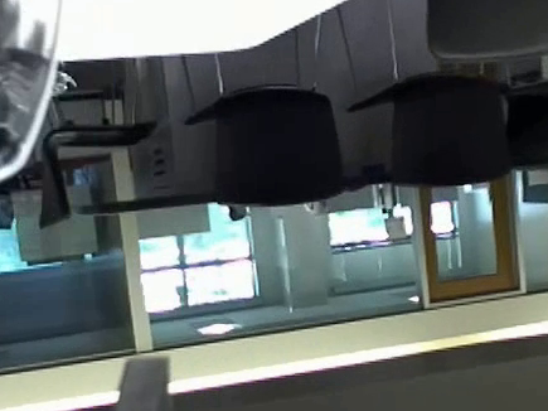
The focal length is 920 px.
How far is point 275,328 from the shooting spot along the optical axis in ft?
18.940

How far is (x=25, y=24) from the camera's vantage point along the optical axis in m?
0.648

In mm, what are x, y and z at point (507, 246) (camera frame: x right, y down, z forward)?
(1552, 281, 6238)

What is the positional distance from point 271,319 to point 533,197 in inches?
72.76

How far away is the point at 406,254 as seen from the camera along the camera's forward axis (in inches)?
245.88

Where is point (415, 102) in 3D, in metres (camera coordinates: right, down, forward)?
(0.458, -0.331, 3.081)

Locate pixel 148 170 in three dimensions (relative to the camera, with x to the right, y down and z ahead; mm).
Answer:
(-462, -124, 3386)

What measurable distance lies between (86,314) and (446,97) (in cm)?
336.0

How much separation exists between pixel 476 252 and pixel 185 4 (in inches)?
214.39

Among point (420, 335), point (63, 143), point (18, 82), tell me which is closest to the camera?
point (18, 82)

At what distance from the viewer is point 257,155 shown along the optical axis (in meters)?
2.810

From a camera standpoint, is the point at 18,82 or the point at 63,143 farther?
the point at 63,143

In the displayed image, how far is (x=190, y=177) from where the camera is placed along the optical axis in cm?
302.8

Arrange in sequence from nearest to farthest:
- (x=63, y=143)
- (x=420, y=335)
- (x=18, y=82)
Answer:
(x=18, y=82)
(x=63, y=143)
(x=420, y=335)

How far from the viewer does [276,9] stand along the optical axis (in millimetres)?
1039

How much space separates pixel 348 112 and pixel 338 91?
83 mm

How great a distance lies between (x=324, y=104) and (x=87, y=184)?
5.547 ft

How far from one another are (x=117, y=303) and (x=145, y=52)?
15.512ft

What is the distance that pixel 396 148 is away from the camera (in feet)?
10.158

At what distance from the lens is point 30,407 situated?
17.077ft

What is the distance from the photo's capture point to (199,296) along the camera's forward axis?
5.892 m
